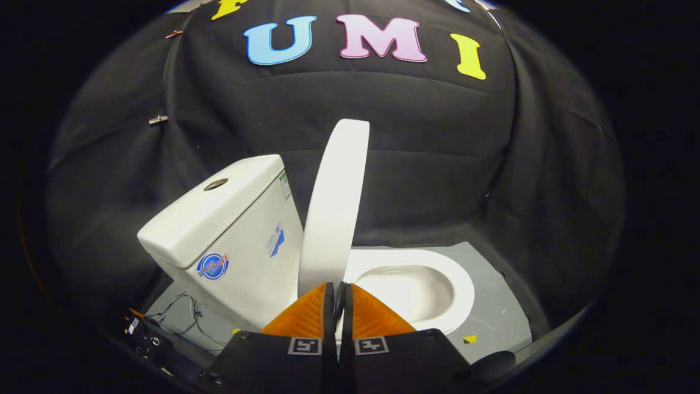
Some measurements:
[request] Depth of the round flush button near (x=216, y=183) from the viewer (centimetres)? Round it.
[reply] 31 cm
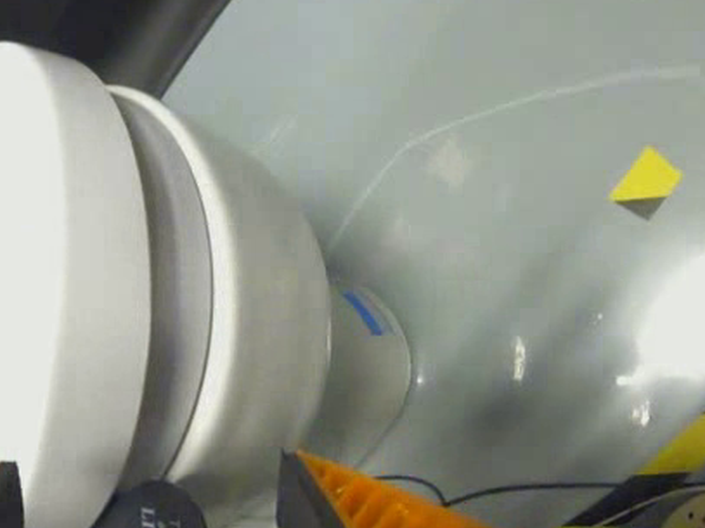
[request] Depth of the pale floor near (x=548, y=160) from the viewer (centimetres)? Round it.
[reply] 51 cm
